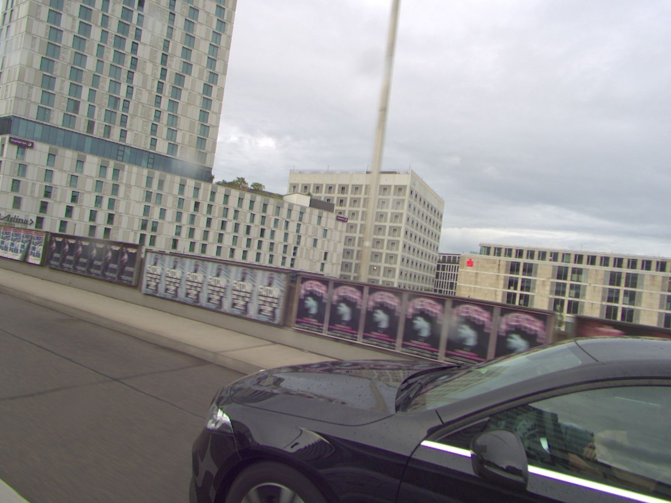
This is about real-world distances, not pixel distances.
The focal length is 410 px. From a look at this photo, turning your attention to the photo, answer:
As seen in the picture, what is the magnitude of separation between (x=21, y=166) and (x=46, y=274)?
8118cm

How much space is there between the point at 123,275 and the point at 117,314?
1790 mm

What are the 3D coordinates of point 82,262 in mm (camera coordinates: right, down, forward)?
(-6187, 255, 9845)

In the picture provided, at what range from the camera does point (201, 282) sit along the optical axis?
313 inches

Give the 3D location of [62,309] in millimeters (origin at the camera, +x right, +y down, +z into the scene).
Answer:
(-5168, 1044, 7565)

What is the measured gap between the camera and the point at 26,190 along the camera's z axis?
7333 centimetres

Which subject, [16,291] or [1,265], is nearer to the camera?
[16,291]

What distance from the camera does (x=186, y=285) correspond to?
8081 mm

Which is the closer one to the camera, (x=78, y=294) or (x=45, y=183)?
(x=78, y=294)

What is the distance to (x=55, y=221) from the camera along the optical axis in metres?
76.0

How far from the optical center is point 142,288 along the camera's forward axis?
28.5 ft

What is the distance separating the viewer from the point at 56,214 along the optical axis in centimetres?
7602

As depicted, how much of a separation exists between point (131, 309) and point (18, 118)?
86870mm

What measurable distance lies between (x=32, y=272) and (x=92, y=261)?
9.67ft

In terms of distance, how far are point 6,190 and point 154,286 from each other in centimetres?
8463

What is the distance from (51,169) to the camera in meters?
75.5

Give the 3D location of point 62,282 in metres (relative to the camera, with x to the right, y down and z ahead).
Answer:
(-6.99, 0.77, 10.26)

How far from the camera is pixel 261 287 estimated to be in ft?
23.8

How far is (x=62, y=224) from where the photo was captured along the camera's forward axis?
76.9m

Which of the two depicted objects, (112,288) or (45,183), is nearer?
(112,288)

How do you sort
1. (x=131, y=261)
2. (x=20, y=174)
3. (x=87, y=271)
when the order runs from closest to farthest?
1. (x=131, y=261)
2. (x=87, y=271)
3. (x=20, y=174)

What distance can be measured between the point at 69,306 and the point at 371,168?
6.11 meters

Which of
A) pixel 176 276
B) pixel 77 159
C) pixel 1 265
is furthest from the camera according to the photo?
pixel 77 159
